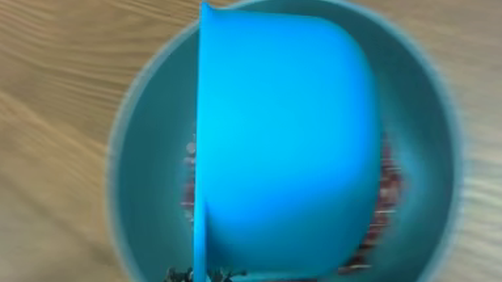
1. Work out how long the small blue scoop is. Answer in inches.
I'd put the small blue scoop at 2.8 inches.
2. What is the distance between the camera and the small blue scoop in inches?
The camera is 3.8 inches from the small blue scoop.
